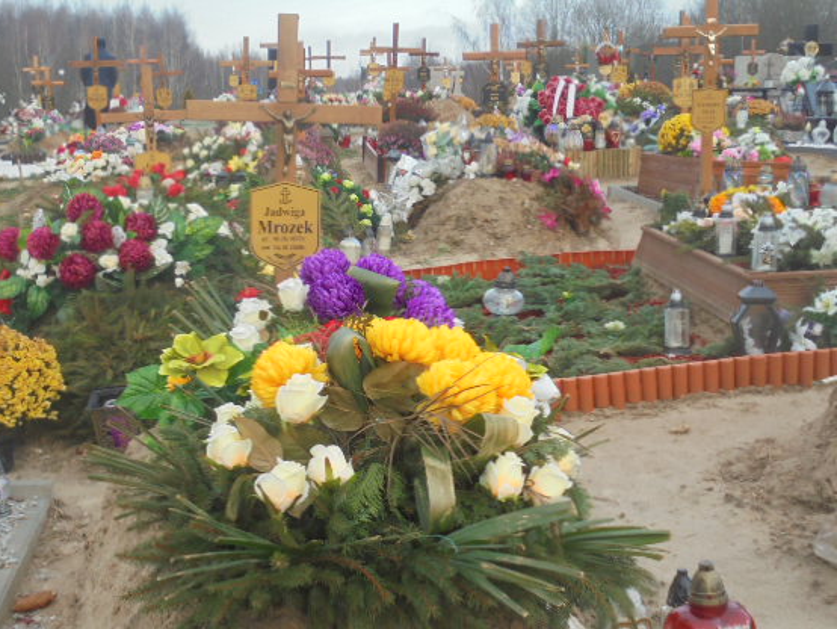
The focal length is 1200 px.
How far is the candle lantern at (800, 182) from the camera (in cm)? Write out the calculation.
Endpoints: (801, 157), (796, 207)
True size ≈ 33.8 cm
Size in pixels = √((801 - 796)² + (207 - 157)²) = 50 px
Distance from the camera = focal length · true size / size in pixels = 1200 · 33.8 / 50 = 811.2 cm
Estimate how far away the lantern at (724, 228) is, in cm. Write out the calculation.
Endpoints: (725, 206), (725, 257)
True size ≈ 29.0 cm
Size in pixels = 257 - 206 = 51 px
Distance from the camera = focal length · true size / size in pixels = 1200 · 29.0 / 51 = 682.4 cm
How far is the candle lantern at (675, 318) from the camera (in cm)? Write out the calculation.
Endpoints: (677, 289), (677, 356)
True size ≈ 31.2 cm
Size in pixels = 356 - 289 = 67 px
Distance from the camera = focal length · true size / size in pixels = 1200 · 31.2 / 67 = 558.8 cm
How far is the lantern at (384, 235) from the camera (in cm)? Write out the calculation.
Endpoints: (388, 212), (382, 253)
True size ≈ 29.4 cm
Size in pixels = √((388 - 382)² + (253 - 212)²) = 41 px
Distance from the camera = focal length · true size / size in pixels = 1200 · 29.4 / 41 = 860.5 cm
